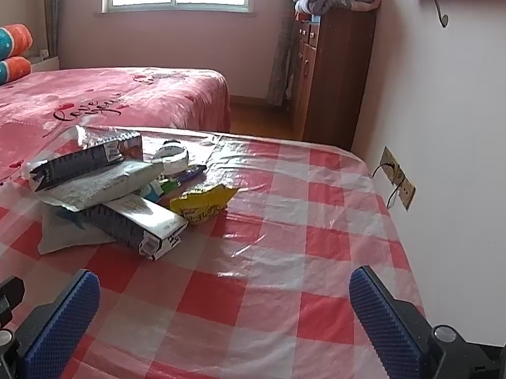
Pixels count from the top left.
How long is the small snack wrapper at (195, 205) in reality?
=> Best guess, 6.5 centimetres.
Seen from the camera, which is farther off, the small snack wrapper at (195, 205) or the red-and-white checked plastic sheet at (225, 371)?
=> The small snack wrapper, I'd say.
If I drew a straight line from the small snack wrapper at (195, 205) to the red-and-white checked plastic sheet at (225, 371), how long would it be?
=> About 16.8 centimetres, straight-line.
